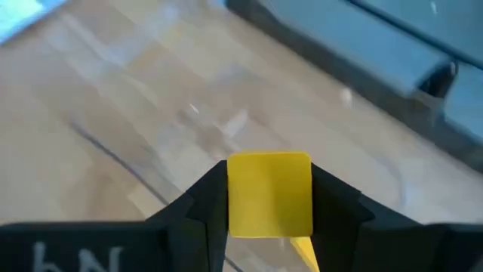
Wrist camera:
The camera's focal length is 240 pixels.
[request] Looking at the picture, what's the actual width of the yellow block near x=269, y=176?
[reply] around 1.2 inches
